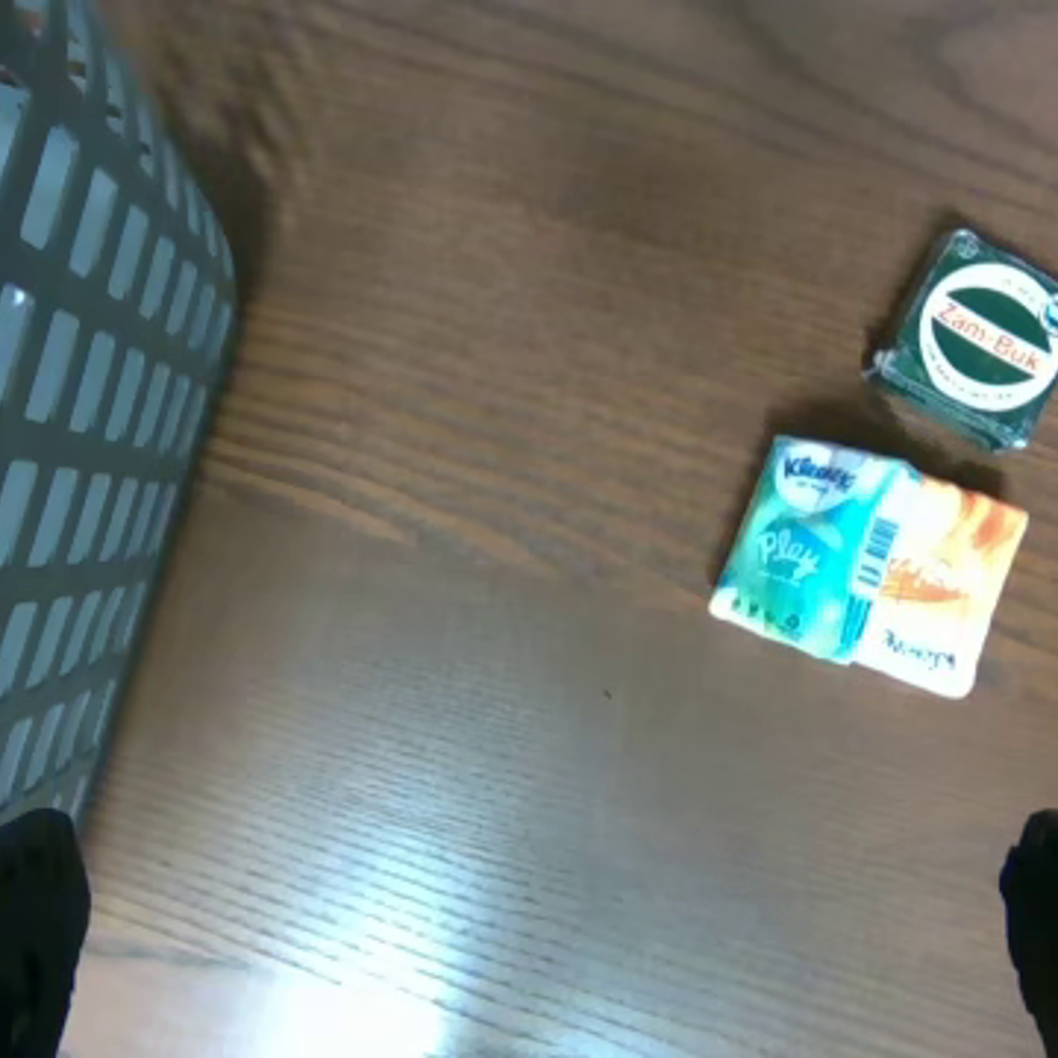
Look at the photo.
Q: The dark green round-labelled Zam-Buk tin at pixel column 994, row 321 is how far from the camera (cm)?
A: 36.0 cm
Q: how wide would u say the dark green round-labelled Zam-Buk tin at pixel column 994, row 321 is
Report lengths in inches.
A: 2.5 in
